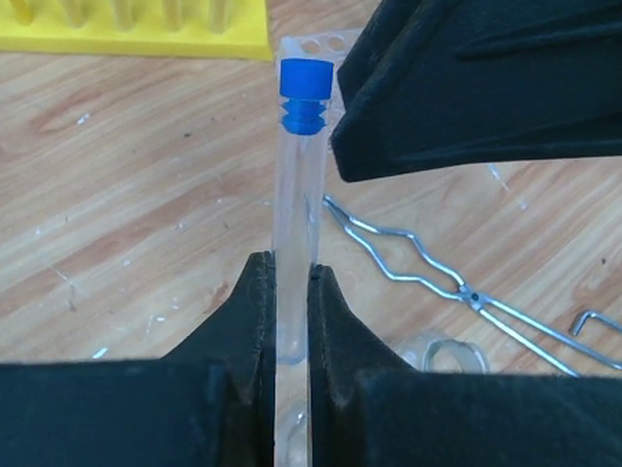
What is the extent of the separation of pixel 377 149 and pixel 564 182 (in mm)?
336

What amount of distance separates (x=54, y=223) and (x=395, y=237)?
8.52 inches

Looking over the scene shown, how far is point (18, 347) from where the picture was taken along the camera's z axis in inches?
11.73

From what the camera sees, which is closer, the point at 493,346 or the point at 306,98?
the point at 306,98

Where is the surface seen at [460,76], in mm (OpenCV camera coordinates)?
(29, -31, 104)

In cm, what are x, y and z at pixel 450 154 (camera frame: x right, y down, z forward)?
(2.9, -1.7, 11.3)

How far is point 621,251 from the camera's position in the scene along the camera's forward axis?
391mm

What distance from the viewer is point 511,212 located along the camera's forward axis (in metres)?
0.38

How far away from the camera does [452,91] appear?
0.11 metres

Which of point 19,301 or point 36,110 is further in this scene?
point 36,110

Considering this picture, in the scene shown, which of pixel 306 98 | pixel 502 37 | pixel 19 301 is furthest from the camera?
pixel 19 301

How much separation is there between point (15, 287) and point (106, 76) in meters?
0.15

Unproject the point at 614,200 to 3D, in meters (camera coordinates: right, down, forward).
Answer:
(0.227, -0.025, 0.404)

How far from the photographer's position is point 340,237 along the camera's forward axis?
0.35 meters

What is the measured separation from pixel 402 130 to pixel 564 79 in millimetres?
32

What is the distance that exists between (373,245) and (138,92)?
190 millimetres

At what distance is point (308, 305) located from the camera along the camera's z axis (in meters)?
0.11

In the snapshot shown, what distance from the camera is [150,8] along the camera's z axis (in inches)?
14.40

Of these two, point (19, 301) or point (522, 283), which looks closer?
point (19, 301)

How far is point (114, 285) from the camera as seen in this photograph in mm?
318

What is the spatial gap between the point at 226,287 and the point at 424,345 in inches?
5.04

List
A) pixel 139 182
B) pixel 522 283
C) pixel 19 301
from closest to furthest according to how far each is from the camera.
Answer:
pixel 19 301 → pixel 139 182 → pixel 522 283

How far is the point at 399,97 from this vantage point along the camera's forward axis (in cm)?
10.8
